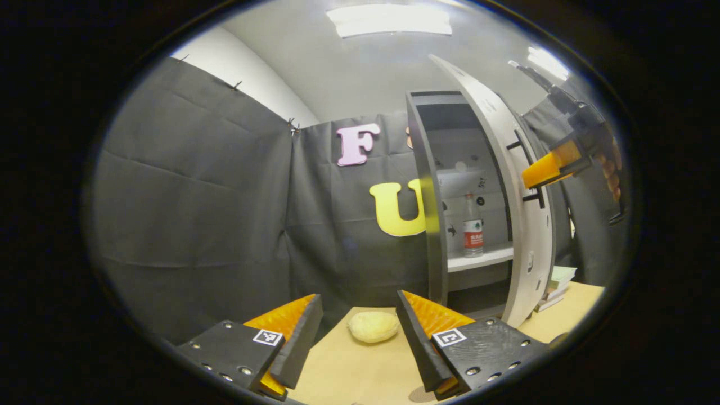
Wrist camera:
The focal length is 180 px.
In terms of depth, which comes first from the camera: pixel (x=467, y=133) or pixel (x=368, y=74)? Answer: Comparing pixel (x=467, y=133) and pixel (x=368, y=74), the smaller distance from the camera belongs to pixel (x=467, y=133).
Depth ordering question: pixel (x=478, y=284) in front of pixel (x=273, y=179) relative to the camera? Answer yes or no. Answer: Yes.
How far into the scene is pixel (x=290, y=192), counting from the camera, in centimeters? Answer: The depth at pixel (x=290, y=192) is 99.6 cm.
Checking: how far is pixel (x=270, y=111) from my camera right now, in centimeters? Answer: Looking through the camera, pixel (x=270, y=111) is about 89.9 cm away.
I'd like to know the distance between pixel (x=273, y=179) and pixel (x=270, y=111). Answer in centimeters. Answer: In the real scene, pixel (x=273, y=179) and pixel (x=270, y=111) are separated by 52.7 cm, point to point.
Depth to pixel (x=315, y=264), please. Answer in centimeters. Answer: Seen from the camera, pixel (x=315, y=264) lies at a depth of 86.8 cm.
